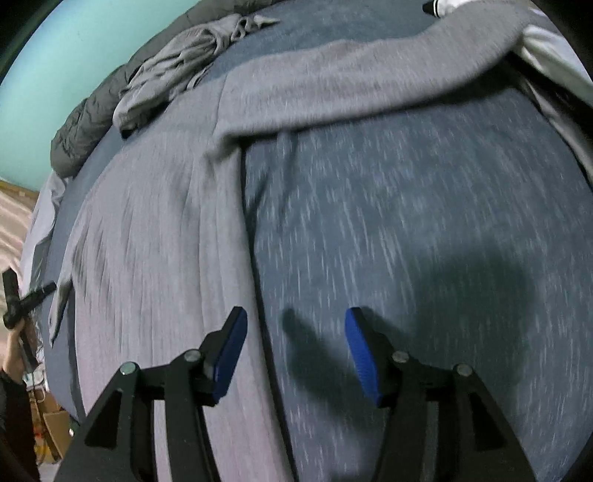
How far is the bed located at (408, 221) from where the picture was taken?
0.129 metres
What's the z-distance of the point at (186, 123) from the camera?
0.252 metres
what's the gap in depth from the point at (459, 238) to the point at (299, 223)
0.052 metres
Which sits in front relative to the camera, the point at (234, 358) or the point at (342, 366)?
the point at (234, 358)
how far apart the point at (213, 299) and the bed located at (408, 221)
0.149 metres
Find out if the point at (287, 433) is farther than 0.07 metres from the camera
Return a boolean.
true
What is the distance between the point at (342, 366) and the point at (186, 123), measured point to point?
0.332 metres
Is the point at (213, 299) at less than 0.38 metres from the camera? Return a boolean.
true
